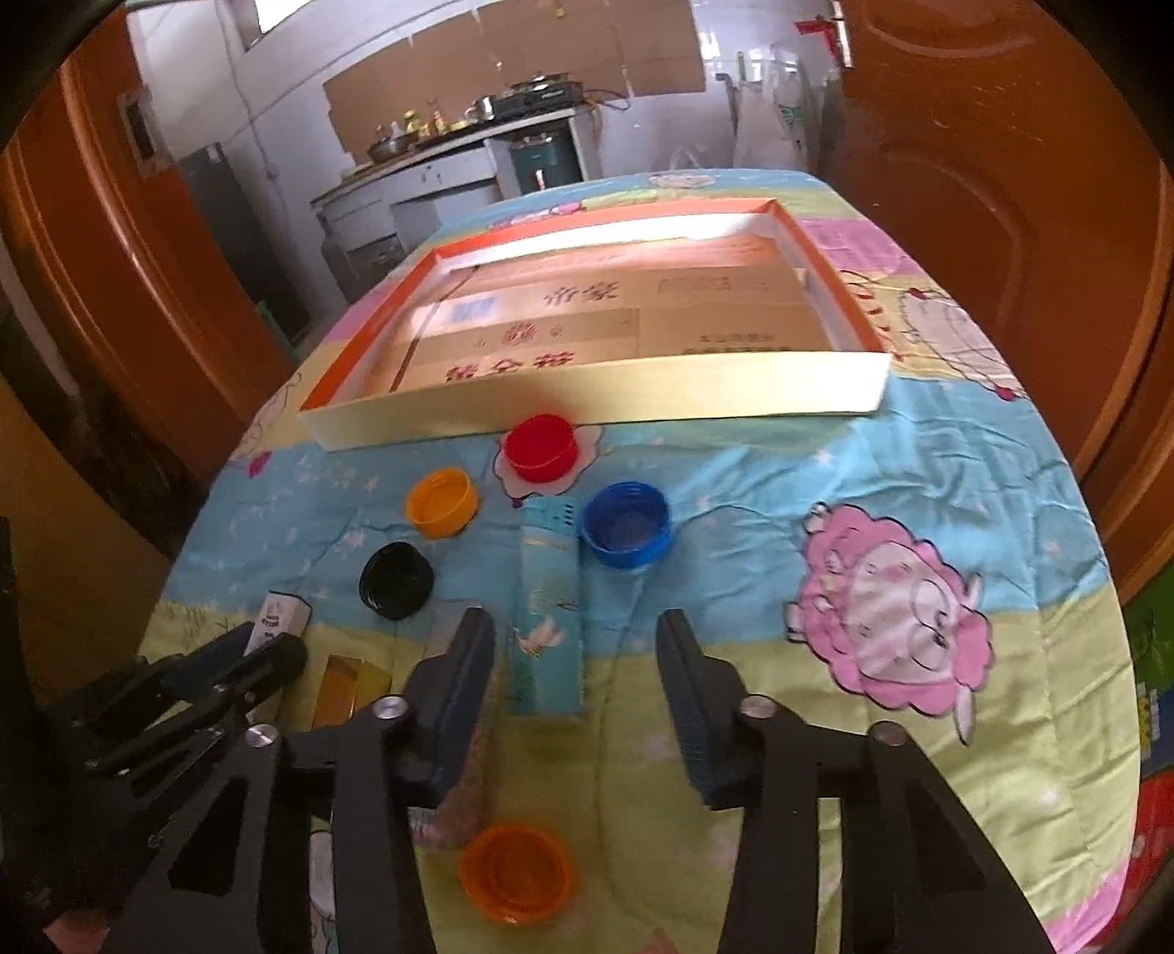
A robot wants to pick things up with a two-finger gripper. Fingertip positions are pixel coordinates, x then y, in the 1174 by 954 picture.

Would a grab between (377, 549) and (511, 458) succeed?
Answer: No

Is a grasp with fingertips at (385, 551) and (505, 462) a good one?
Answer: No

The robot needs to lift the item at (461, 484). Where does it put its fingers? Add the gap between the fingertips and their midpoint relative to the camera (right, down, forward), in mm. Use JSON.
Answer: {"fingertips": [[430, 468], [466, 547]], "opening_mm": 55, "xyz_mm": [-57, 1, 188]}

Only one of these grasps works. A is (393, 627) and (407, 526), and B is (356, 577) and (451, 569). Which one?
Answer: B

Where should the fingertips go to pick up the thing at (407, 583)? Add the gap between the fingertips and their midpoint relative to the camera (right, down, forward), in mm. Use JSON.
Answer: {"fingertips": [[382, 544], [420, 621]], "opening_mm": 46, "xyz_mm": [-72, 30, 169]}

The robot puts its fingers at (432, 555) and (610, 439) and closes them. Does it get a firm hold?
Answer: No

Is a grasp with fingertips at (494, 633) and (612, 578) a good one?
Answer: No

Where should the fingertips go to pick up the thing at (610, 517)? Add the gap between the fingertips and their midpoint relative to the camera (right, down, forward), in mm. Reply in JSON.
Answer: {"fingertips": [[484, 660], [696, 517]], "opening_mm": 87, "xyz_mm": [5, 28, 148]}

